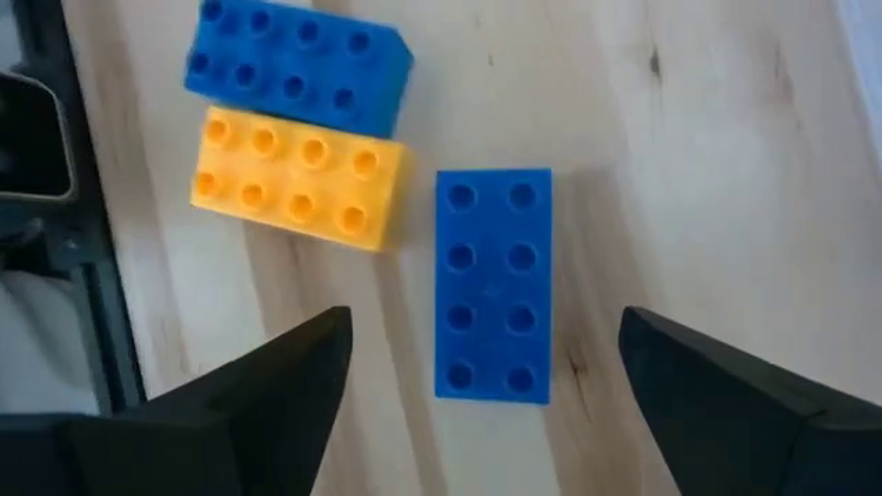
If you measured the blue block at [492, 284] with a tape, what would you get along its longest side? In m, please.

approximately 0.059 m

Could you work out the distance between the yellow block at [298, 179] and the blue block at [492, 284]? In m, please.

approximately 0.062 m

Edge to edge, how wide is the blue block at [492, 284]? In m, please.

approximately 0.030 m

What distance separates the blue block at [492, 284] from the camera? In m, please.

approximately 0.114 m

